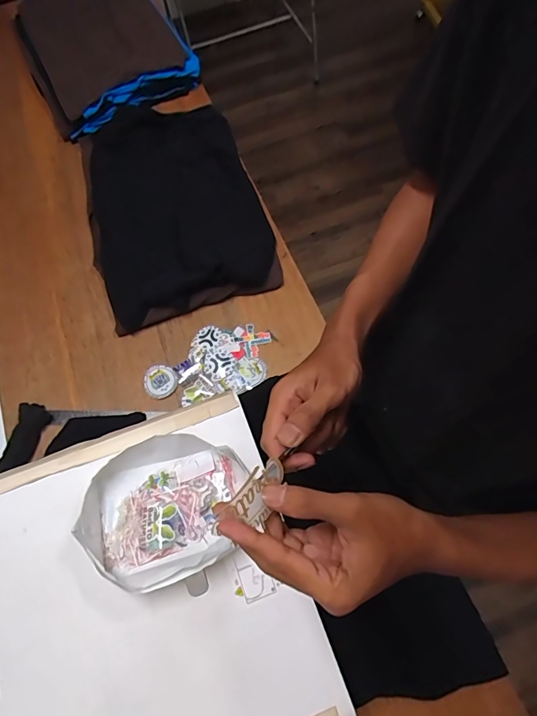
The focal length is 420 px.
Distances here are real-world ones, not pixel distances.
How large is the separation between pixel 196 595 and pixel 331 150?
6.465ft

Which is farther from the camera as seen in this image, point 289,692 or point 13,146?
point 13,146

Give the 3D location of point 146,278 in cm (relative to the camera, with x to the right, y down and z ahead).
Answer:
(-24.3, -15.8, 84.7)

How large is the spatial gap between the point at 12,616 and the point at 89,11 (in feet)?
4.826

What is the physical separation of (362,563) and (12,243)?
951 millimetres

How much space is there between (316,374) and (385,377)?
14.4 centimetres

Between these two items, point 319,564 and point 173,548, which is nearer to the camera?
point 319,564

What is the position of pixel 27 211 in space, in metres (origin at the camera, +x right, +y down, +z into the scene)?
(-0.536, -0.326, 0.944)

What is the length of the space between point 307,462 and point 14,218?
932 millimetres

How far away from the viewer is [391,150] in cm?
188.6

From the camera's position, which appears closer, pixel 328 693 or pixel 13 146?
pixel 328 693

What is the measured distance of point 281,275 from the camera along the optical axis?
33.24 inches

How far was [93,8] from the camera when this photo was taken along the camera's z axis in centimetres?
119.5

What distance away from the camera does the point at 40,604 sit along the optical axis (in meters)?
0.496

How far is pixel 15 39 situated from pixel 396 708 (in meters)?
1.723

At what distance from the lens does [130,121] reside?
3.255 ft

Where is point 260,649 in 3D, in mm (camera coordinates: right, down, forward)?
(-9, 325, 472)

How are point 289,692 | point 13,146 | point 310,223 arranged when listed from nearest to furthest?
point 289,692, point 13,146, point 310,223

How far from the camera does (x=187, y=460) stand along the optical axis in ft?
1.808

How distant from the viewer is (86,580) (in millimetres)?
501

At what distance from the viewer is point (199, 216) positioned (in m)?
0.941

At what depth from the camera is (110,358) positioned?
79.7 cm

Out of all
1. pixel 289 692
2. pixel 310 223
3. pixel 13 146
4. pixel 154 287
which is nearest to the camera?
pixel 289 692
